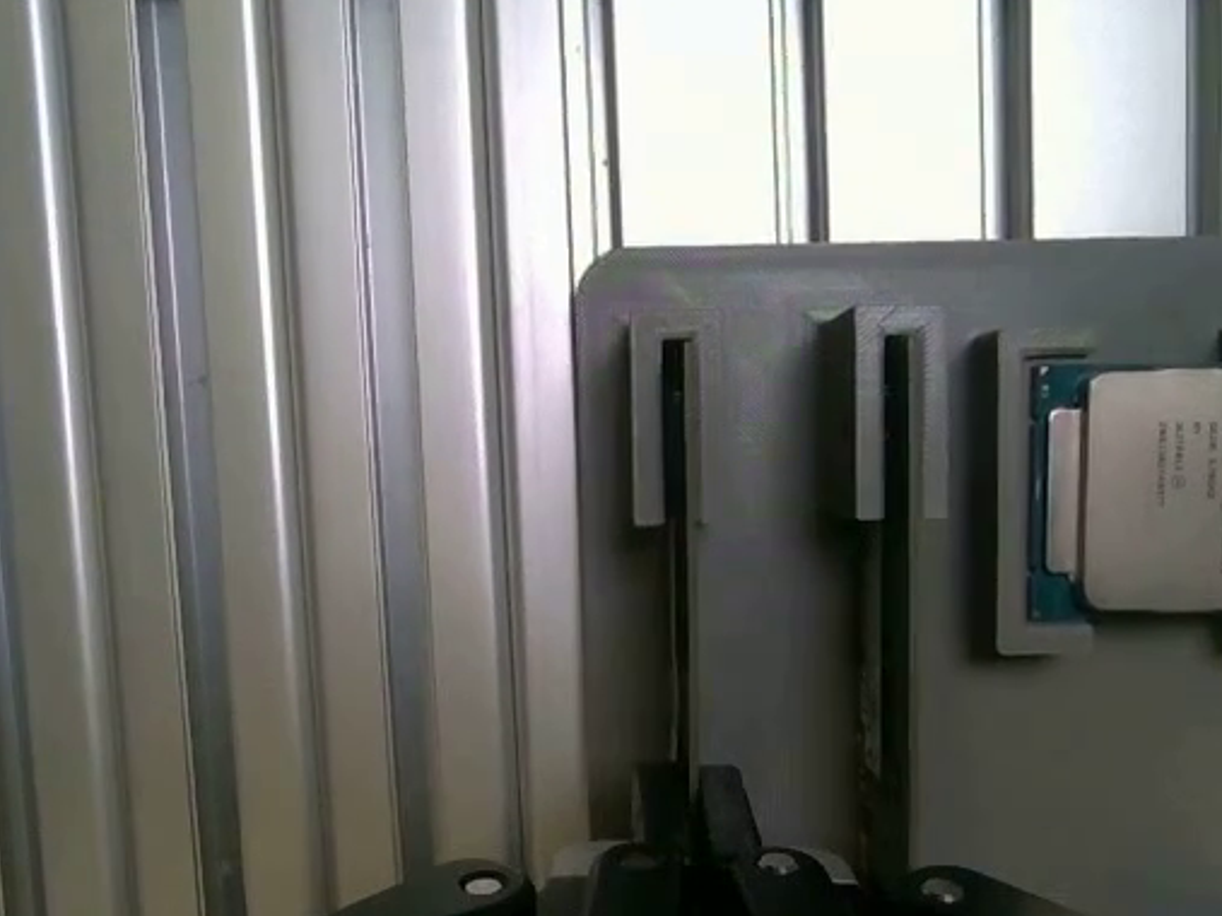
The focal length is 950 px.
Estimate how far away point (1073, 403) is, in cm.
16.4
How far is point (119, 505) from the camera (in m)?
0.185
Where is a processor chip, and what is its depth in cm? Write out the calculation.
Pixel: (1189, 529)
Endpoints: (1185, 608), (1195, 369)
Size in pixels = √((1195 − 1185)² + (608 − 369)²) = 239 px
Actual size ≈ 4.1 cm
Depth = focal length × actual size / size in pixels = 950 × 4.1 / 239 = 16.3 cm
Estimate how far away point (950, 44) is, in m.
0.179
